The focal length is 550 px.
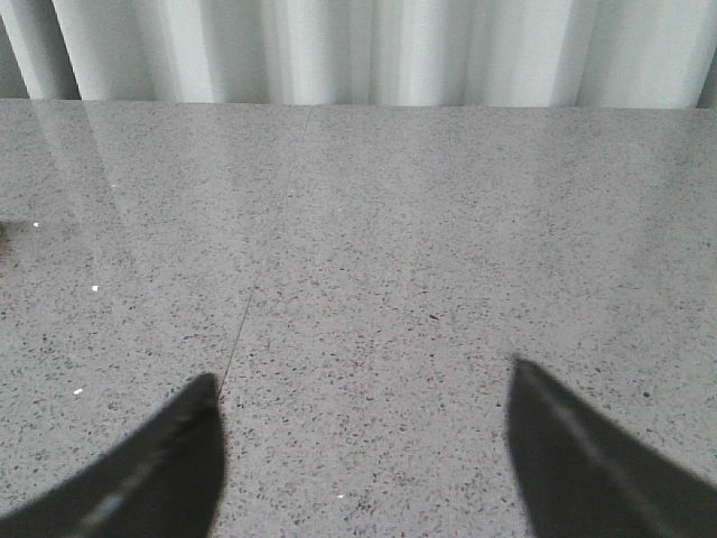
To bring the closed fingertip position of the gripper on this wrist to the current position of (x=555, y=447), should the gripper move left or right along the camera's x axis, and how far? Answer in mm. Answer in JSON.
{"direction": "right", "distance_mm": 29}

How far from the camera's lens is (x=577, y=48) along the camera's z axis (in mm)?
615

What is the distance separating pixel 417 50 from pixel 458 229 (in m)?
0.265

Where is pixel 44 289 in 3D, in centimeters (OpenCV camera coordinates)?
(-21.3, 2.3, 38.2)

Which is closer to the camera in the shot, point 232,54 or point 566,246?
point 566,246

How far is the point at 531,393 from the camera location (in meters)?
0.097

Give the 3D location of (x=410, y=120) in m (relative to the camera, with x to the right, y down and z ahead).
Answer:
(0.061, -0.149, 0.608)

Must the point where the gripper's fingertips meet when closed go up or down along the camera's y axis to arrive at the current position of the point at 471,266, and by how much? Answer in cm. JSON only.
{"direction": "up", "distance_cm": 2.5}

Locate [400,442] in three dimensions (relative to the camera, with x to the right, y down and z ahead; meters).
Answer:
(0.023, 0.096, 0.284)

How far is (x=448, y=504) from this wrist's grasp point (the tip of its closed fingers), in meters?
0.169

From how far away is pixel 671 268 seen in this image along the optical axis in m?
0.398

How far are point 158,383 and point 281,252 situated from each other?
137 mm

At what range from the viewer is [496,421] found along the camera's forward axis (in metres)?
0.294

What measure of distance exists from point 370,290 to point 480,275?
0.080 meters

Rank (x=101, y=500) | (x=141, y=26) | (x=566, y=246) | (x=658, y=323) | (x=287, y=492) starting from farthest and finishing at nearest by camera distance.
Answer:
(x=141, y=26)
(x=566, y=246)
(x=658, y=323)
(x=287, y=492)
(x=101, y=500)

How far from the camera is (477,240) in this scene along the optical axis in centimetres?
42.7

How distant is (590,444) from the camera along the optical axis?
0.263 feet

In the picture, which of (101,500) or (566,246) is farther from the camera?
(566,246)

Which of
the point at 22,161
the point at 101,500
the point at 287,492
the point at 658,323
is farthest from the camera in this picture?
the point at 22,161

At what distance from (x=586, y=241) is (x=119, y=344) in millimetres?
339

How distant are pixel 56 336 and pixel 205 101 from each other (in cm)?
38.7

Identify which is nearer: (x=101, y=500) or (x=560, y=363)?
(x=101, y=500)

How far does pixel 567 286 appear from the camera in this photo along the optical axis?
0.382 m

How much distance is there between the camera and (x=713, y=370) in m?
0.322

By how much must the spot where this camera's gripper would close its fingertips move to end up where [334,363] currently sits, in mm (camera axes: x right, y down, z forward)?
(-15, 32, 210)

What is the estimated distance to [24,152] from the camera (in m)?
0.548

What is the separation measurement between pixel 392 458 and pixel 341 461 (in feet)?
0.085
